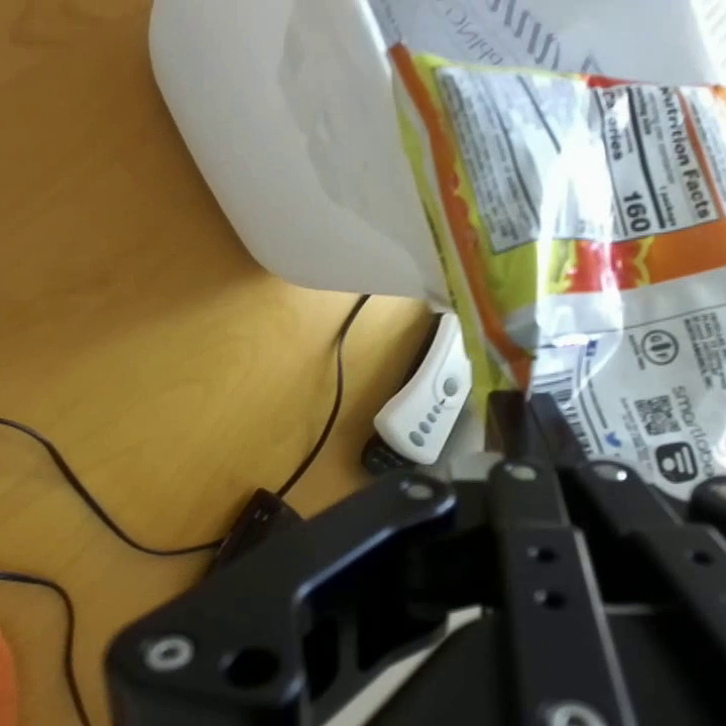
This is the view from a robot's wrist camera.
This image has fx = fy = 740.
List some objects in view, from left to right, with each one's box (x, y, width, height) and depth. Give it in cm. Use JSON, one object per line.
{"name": "white paper", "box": [278, 0, 439, 304], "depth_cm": 31.0}
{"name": "white remote control", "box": [374, 314, 97, 151], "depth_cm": 59.9}

